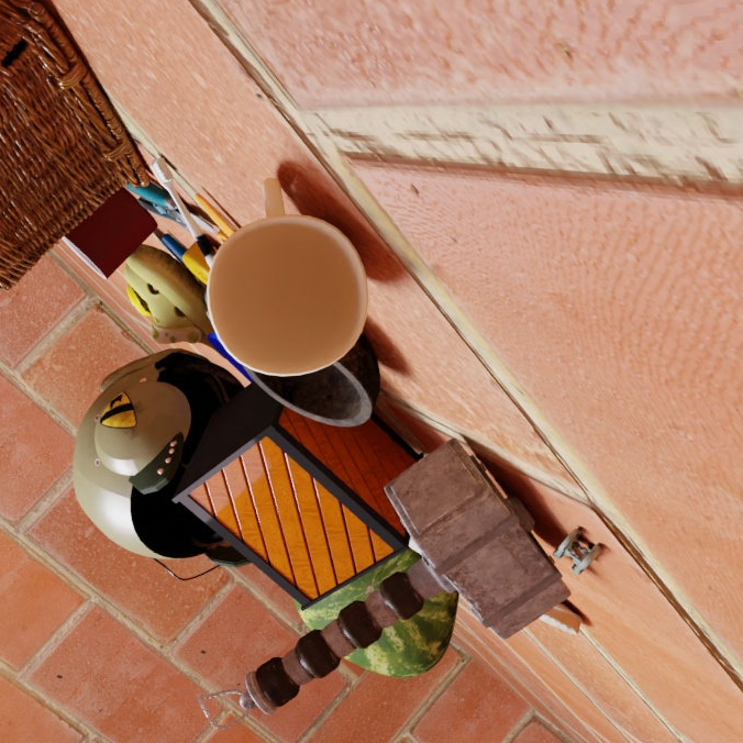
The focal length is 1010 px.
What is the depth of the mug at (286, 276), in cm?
63.3
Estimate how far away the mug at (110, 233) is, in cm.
111.3
